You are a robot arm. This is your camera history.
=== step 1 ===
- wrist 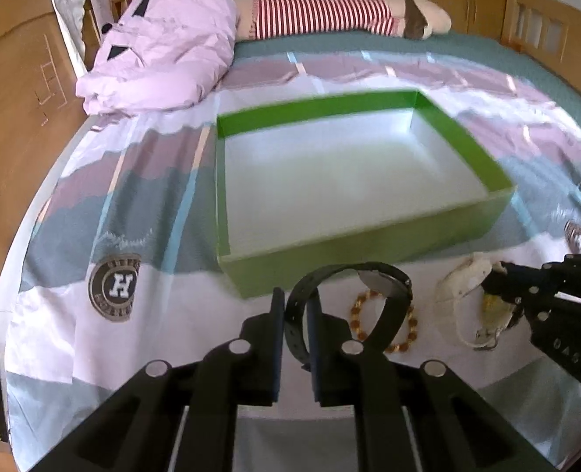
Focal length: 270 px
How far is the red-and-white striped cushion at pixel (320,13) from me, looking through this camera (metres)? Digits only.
0.690
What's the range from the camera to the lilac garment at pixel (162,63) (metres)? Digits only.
0.448
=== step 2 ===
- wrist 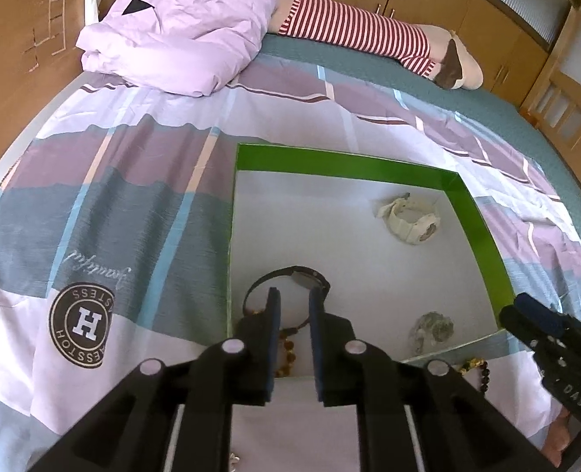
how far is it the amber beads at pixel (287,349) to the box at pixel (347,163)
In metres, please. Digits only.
0.188
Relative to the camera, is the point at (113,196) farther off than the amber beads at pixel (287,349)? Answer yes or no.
yes
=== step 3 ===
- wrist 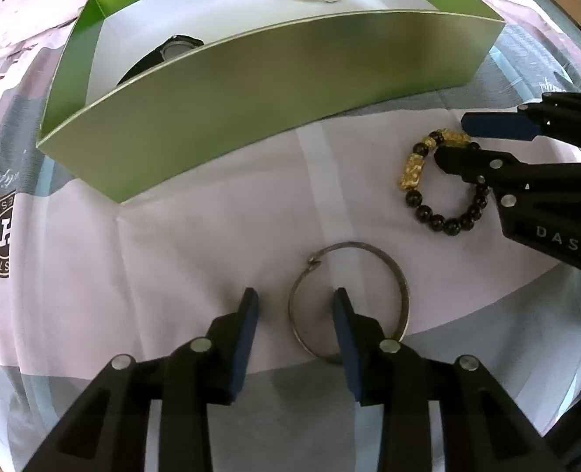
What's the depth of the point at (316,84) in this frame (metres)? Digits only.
0.114
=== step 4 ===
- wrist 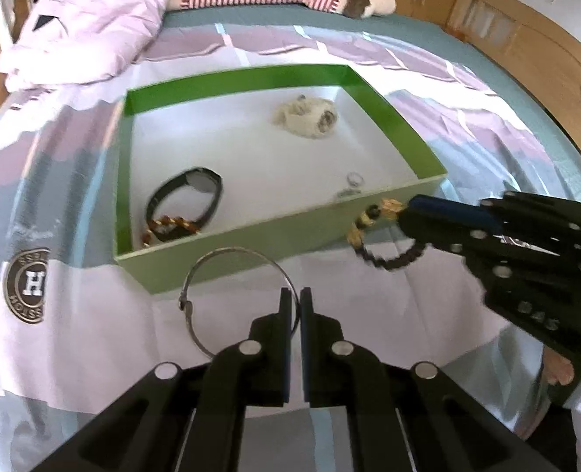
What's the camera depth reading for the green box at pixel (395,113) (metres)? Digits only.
0.246
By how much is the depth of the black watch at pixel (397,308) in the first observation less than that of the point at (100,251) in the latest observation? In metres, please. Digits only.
0.067
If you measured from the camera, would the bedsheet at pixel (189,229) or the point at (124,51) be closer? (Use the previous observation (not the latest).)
bedsheet at pixel (189,229)
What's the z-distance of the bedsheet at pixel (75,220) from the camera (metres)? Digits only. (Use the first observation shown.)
0.313
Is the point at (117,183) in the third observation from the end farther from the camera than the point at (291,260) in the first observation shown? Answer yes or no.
yes
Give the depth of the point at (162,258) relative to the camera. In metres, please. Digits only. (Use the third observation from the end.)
0.233
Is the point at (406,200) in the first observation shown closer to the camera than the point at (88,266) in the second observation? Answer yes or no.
no
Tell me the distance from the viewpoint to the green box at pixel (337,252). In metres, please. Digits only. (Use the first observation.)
0.191
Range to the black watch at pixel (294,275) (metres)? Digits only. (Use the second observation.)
0.239
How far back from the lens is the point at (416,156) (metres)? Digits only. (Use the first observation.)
0.314
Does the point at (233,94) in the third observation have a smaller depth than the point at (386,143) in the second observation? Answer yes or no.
yes
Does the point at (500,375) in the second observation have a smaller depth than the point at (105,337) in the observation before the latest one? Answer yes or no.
no
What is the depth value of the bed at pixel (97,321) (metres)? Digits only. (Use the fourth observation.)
0.171
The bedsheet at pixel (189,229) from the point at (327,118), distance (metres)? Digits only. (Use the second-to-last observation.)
0.099
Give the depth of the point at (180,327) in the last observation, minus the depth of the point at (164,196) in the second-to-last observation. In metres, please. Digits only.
0.049
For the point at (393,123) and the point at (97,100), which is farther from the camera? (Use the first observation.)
point at (97,100)
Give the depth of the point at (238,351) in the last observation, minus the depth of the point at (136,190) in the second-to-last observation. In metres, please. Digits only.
-0.056
